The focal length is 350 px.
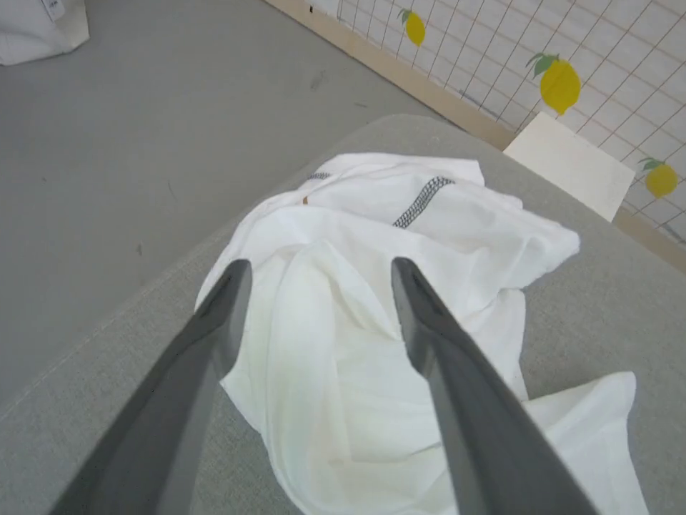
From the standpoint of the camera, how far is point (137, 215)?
70.0 centimetres

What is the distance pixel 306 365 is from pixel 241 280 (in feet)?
0.238

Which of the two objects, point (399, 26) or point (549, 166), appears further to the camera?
point (399, 26)

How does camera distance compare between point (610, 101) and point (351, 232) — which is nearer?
point (351, 232)

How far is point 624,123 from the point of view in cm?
67.0

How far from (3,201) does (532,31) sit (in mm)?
1151

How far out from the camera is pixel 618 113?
666mm

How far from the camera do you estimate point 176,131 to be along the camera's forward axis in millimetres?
823

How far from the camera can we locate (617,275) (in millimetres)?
298

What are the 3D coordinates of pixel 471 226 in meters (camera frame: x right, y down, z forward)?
(0.067, -0.017, 0.189)

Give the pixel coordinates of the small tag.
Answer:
(54, 6)

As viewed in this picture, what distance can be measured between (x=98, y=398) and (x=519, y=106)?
2.927 feet

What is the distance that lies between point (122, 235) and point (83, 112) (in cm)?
42.6

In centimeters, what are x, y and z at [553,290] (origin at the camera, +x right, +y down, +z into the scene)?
(15.9, 2.4, 27.8)

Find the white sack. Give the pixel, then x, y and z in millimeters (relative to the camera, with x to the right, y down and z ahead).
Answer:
[6, 33], at (-844, -564, 740)

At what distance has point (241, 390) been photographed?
0.597 feet

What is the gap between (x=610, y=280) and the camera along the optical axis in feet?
0.965

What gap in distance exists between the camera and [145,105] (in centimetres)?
85.6

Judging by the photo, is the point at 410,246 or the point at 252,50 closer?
the point at 410,246
